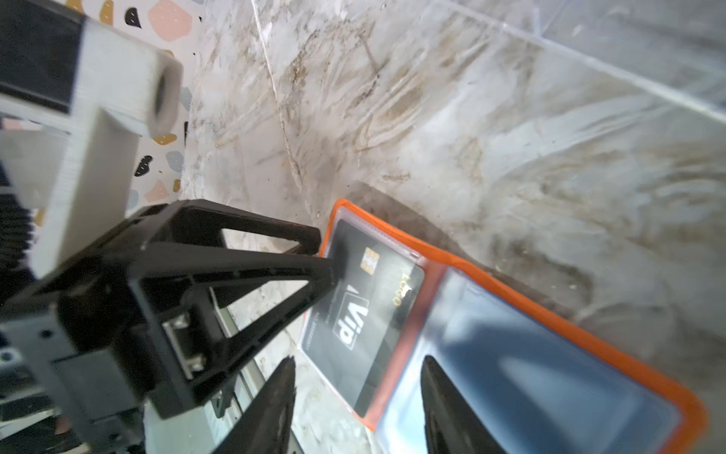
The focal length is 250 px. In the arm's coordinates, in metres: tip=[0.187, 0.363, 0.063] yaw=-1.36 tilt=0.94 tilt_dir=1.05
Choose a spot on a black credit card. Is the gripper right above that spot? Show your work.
Black credit card: pixel (351, 335)
Spot straight below the gripper: (404, 347)
Gap right in the image ~ -0.030 m
Gap up in the image ~ 0.000 m
Image right, in the arm's axes = (cos(yaw), sin(yaw)) = (cos(-1.36), sin(-1.36)) = (0.209, -0.978)
Image up, in the arm's axes = (-sin(yaw), cos(yaw)) = (0.978, 0.209)
Move = gap right * image right + gap up * image up = -0.030 * (0.209, -0.978) + 0.000 * (0.978, 0.209) = (-0.006, 0.029) m
Target = tip + move = (0.187, 0.363) + (-0.006, 0.029) = (0.181, 0.392) m
Distance to move = sqrt((-0.006)**2 + 0.029**2) = 0.030 m
Lined up (within 0.02 m)? 0.030 >= 0.02, so no
